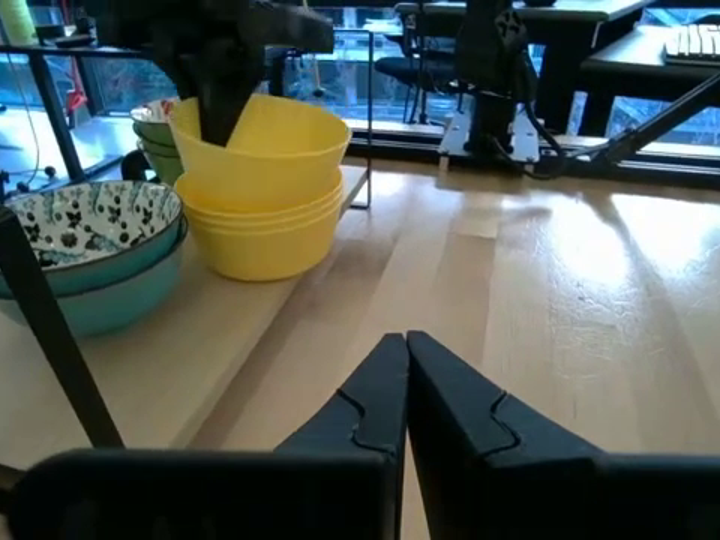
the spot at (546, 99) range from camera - 1.009m.
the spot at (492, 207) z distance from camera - 0.555m.
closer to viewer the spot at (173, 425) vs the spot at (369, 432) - The spot at (369, 432).
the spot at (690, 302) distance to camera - 0.401m.
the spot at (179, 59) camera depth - 0.310m.
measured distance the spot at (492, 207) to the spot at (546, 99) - 0.583m.
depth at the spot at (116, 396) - 0.247m.
